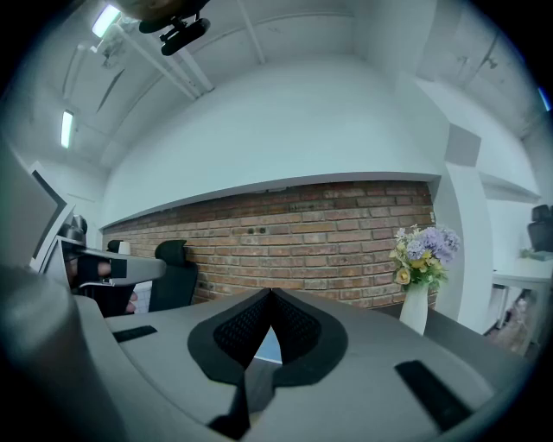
the spot at pixel (182, 142) distance from viewpoint:
87.4 centimetres
the spot at pixel (322, 217) distance to camera:
65.1 centimetres
the spot at pixel (312, 231) depth (from camera):
65.3 centimetres
straight-line distance the spot at pixel (322, 217) to the spot at pixel (297, 119):
58.6 centimetres
